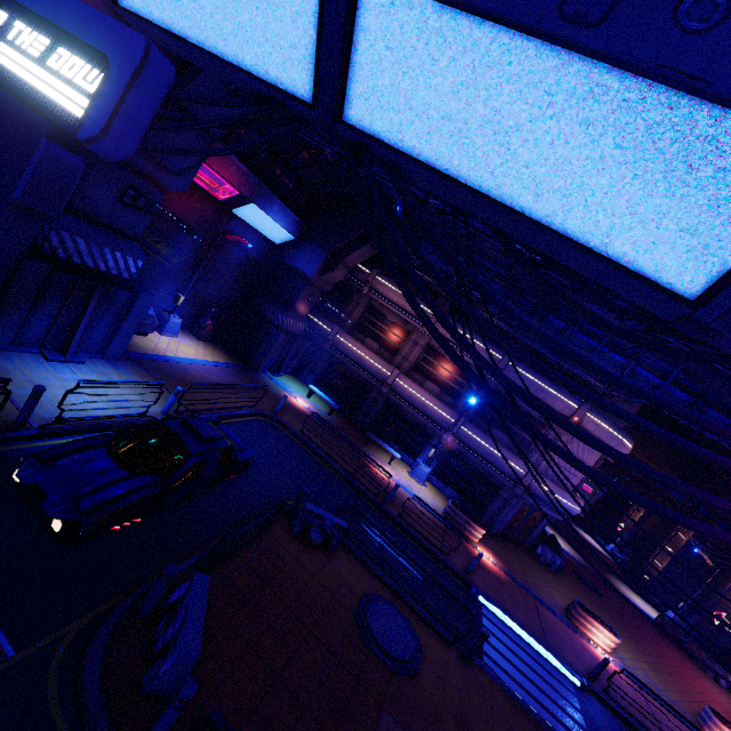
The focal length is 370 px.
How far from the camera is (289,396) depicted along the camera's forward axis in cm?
2150

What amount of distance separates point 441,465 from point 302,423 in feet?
32.4

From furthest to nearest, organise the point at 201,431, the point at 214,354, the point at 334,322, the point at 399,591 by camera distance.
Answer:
the point at 334,322, the point at 214,354, the point at 399,591, the point at 201,431

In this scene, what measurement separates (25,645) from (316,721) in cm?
488

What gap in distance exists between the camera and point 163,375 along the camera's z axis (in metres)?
14.5

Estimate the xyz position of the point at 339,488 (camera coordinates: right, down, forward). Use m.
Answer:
(-1.10, 5.25, 15.63)

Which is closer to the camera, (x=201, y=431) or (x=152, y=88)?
(x=152, y=88)

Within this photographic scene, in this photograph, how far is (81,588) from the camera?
6.38 metres

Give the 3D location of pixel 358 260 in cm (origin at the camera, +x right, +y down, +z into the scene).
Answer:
(-47, -657, 2298)

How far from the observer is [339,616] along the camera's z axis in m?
9.12

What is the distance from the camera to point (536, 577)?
20.0 m

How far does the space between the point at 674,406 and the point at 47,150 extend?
6.07 m

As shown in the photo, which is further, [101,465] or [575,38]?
[101,465]

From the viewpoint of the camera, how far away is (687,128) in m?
2.99

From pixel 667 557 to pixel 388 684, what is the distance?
1538 inches

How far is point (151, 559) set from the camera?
25.1ft

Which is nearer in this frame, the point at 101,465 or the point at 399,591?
the point at 101,465

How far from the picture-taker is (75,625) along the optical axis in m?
5.88

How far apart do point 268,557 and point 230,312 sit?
54.7 feet

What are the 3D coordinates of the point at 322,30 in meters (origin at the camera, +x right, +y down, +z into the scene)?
(-0.50, -3.92, 4.27)

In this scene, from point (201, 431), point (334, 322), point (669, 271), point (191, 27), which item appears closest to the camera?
point (669, 271)

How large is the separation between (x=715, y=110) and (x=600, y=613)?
26852mm

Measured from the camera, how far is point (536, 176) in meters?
3.82
